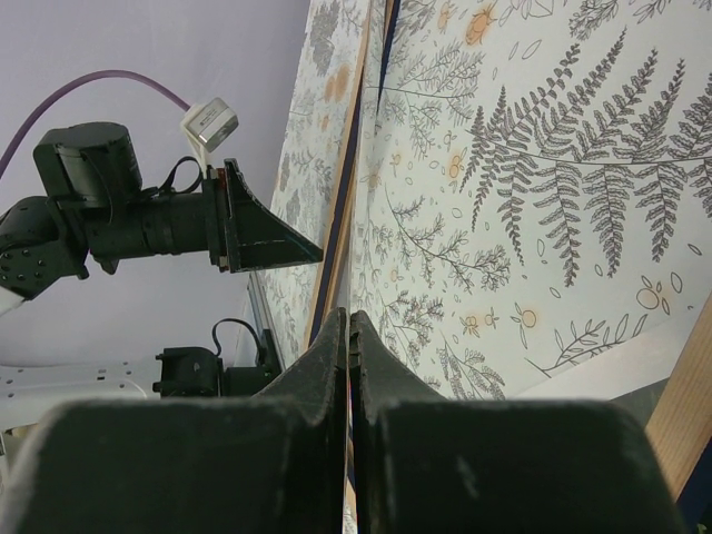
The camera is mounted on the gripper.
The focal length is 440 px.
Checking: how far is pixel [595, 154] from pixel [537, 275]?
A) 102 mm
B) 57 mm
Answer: B
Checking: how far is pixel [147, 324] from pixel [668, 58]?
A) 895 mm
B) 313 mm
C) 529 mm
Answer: A
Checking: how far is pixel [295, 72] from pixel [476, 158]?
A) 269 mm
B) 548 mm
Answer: B
